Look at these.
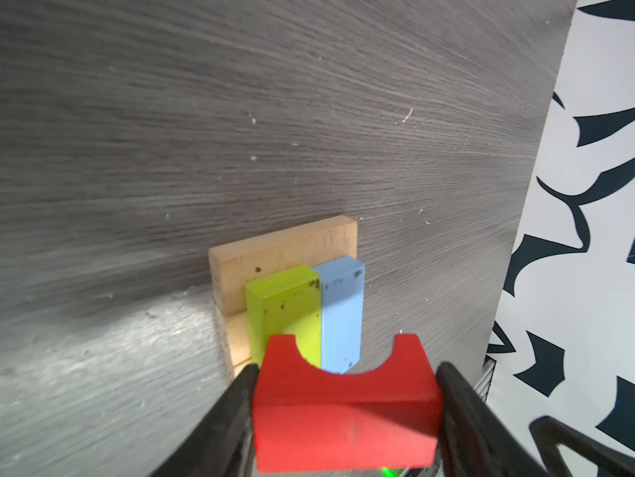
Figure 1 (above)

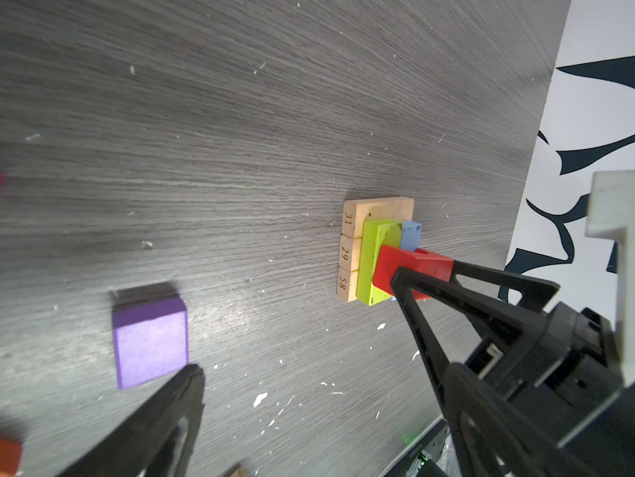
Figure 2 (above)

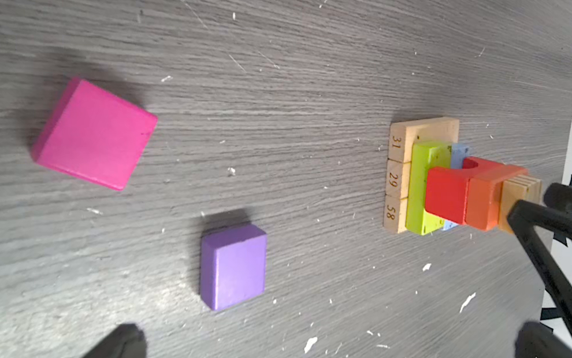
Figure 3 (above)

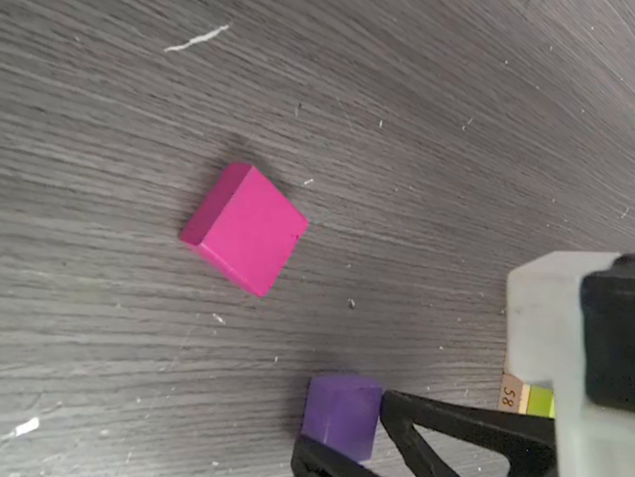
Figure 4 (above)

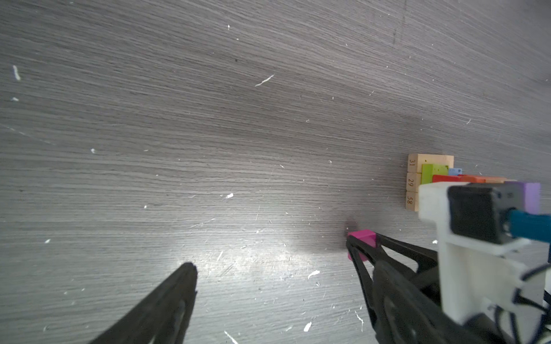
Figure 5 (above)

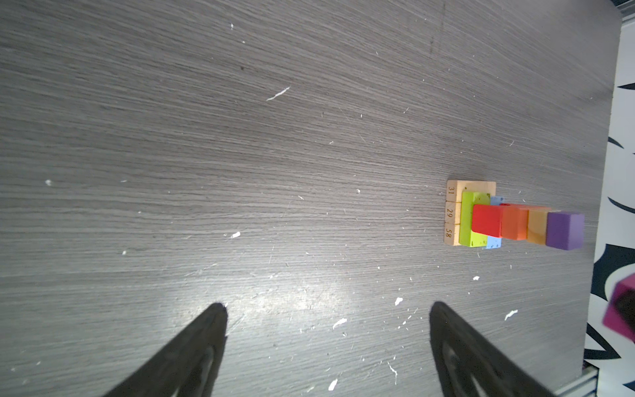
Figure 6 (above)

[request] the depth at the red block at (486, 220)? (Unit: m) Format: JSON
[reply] {"value_m": 0.240}
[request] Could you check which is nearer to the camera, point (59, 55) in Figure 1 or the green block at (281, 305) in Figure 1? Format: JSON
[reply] {"value": "point (59, 55) in Figure 1"}
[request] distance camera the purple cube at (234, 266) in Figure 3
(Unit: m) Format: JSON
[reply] {"value_m": 0.194}
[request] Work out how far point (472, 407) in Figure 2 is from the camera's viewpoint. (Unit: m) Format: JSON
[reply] {"value_m": 0.082}
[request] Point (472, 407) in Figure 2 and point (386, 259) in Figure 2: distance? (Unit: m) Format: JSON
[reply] {"value_m": 0.111}
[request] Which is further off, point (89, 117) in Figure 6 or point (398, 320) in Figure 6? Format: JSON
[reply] {"value": "point (398, 320) in Figure 6"}
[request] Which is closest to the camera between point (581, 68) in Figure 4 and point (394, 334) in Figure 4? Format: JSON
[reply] {"value": "point (394, 334) in Figure 4"}
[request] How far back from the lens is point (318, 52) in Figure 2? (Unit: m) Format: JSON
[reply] {"value_m": 0.158}
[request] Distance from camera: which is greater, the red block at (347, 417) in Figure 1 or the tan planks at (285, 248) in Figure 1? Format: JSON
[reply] {"value": "tan planks"}
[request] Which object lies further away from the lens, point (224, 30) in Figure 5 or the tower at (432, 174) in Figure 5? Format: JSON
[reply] {"value": "tower at (432, 174) in Figure 5"}
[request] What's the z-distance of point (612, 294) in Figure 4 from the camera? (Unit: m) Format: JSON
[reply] {"value_m": 0.115}
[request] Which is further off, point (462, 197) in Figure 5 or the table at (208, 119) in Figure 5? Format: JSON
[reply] {"value": "table at (208, 119) in Figure 5"}
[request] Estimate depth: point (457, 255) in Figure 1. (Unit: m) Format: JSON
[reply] {"value_m": 0.275}
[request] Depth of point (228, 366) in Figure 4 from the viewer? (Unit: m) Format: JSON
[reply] {"value_m": 0.207}
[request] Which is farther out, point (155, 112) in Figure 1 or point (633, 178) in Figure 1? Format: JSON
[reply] {"value": "point (633, 178) in Figure 1"}
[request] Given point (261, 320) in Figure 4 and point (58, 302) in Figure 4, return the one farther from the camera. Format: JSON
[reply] {"value": "point (261, 320) in Figure 4"}
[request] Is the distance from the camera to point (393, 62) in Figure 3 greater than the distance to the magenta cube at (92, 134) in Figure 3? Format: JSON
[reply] {"value": true}
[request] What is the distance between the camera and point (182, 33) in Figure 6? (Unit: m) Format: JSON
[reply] {"value_m": 0.160}
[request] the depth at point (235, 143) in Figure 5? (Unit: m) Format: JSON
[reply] {"value_m": 0.192}
